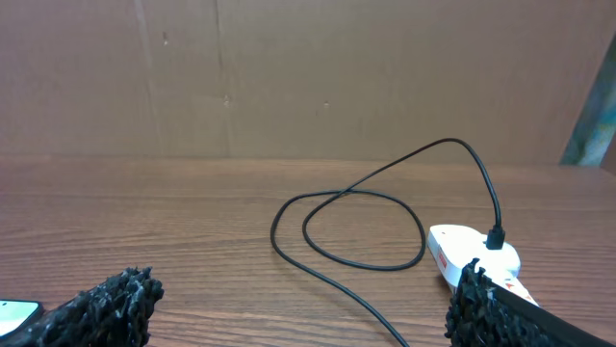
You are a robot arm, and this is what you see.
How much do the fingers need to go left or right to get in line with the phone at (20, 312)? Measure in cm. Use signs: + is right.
-26.9
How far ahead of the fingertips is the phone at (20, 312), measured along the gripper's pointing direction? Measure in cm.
13.7
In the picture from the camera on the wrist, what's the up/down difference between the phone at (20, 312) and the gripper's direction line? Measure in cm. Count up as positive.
-17.1
